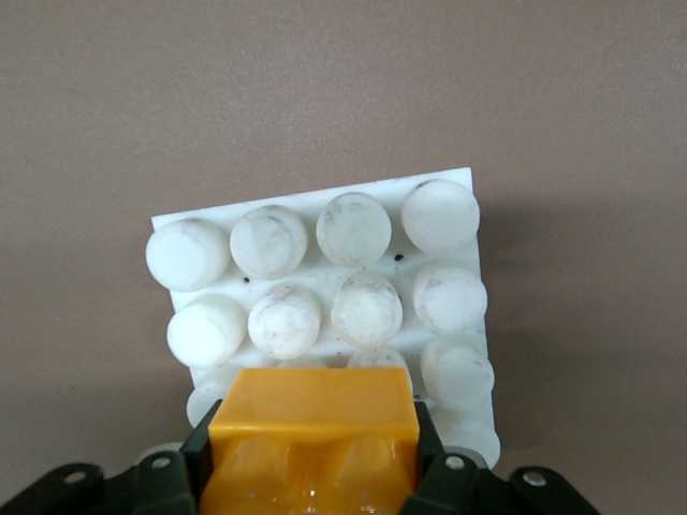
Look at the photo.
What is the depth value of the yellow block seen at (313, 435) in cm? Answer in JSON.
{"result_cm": 11.7}
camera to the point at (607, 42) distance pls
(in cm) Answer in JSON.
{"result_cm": 15.4}
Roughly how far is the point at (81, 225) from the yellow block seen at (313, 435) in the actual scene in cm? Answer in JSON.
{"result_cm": 13.4}
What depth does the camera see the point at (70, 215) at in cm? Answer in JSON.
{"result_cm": 17.4}
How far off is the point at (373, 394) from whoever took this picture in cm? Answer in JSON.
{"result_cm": 13.5}
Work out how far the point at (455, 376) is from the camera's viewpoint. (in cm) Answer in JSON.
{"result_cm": 16.2}
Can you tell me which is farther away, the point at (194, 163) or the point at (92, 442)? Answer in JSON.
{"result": "point at (92, 442)"}
